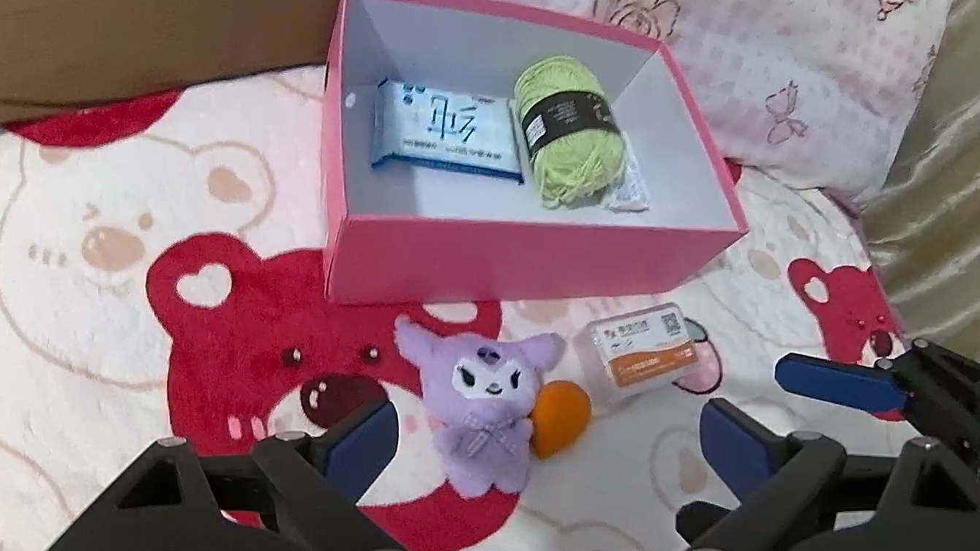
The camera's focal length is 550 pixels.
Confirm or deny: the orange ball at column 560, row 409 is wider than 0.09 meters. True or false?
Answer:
false
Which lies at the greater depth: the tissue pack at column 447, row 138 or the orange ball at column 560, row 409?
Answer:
the tissue pack
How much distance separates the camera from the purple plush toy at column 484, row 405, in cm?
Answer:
roughly 35.3 centimeters
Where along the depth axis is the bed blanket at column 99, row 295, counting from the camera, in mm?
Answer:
roughly 294 millimeters
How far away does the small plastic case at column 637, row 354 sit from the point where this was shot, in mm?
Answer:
roughly 433 millimeters
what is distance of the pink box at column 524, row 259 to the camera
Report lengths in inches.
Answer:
roughly 14.7 inches
